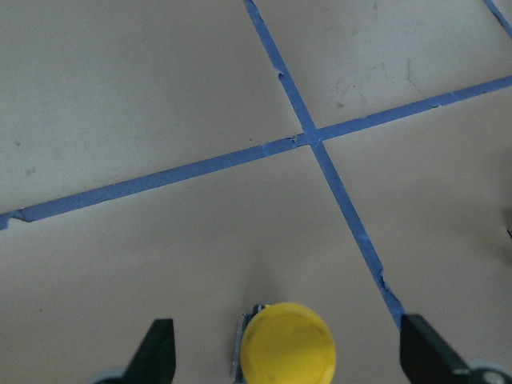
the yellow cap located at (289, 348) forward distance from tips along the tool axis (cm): 1.0
